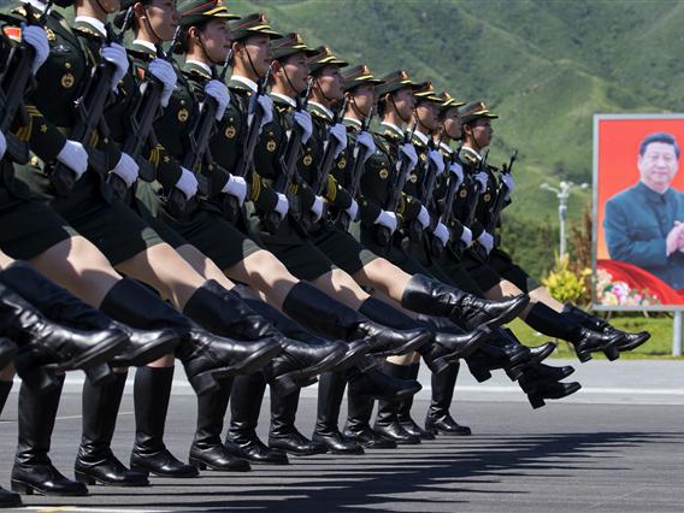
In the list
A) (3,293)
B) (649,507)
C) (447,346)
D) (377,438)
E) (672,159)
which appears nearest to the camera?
(3,293)

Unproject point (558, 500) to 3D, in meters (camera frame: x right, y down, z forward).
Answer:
(0.92, 1.04, 7.87)

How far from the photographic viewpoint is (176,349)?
7.01 m

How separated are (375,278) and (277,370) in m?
2.67

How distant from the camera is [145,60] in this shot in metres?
8.56

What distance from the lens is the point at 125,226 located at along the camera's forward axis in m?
7.71

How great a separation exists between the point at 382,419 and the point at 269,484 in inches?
129

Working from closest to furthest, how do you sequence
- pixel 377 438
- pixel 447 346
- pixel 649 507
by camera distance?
pixel 649 507 < pixel 447 346 < pixel 377 438

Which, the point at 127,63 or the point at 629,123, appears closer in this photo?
the point at 127,63

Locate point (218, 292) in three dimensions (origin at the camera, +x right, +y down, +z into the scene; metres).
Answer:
(-0.51, 0.15, 7.62)

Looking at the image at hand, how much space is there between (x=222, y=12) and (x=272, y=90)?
1306mm

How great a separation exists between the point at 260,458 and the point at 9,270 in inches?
133

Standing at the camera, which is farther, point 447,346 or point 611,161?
point 611,161

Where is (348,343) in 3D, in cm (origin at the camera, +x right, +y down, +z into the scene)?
(3, 36, 767)

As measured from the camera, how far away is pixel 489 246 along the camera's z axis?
13.4 metres

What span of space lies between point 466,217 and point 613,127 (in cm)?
1311

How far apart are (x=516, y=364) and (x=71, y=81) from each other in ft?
14.9

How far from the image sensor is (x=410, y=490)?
26.7ft

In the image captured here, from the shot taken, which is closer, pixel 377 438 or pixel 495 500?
pixel 495 500

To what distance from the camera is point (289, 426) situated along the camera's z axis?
10.3 m

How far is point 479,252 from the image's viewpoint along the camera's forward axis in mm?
13316

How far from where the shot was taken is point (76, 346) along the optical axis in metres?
6.22

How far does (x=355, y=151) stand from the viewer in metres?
11.5
